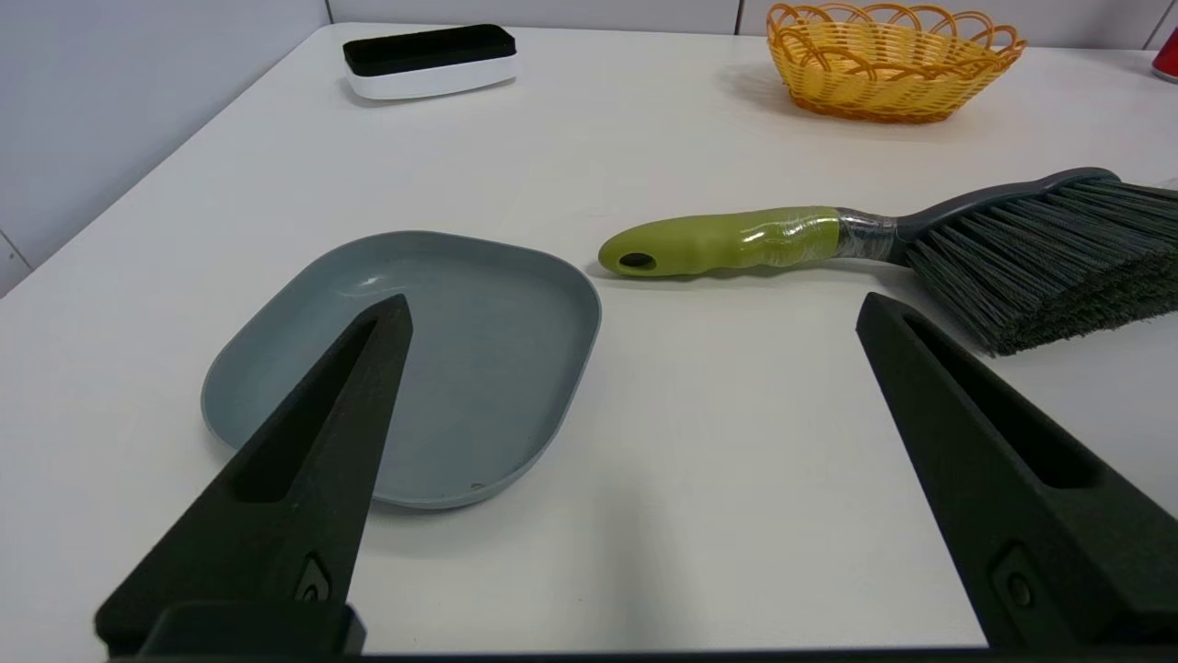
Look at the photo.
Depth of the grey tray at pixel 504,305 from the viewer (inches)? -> 10.4 in
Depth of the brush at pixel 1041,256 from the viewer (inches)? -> 9.8 in
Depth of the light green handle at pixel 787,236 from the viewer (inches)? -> 11.1 in
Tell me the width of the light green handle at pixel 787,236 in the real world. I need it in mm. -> 25 mm
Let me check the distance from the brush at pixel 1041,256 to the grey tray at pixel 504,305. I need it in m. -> 0.231 m
